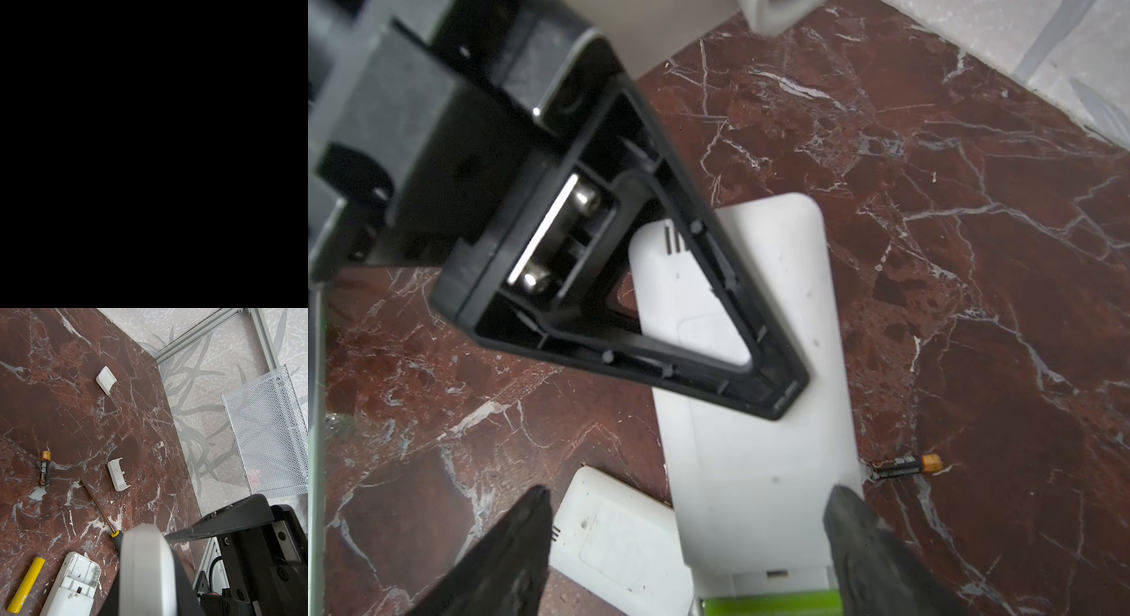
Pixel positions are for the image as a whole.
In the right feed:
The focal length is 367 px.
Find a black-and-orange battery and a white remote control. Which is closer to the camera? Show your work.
Black-and-orange battery: at (903, 465), depth ≈ 22.7 cm
White remote control: at (745, 455), depth ≈ 9.7 cm
Depths: 9.7 < 22.7
Answer: white remote control
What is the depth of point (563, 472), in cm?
25.2
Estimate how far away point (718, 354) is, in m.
0.093
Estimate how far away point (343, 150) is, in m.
0.061
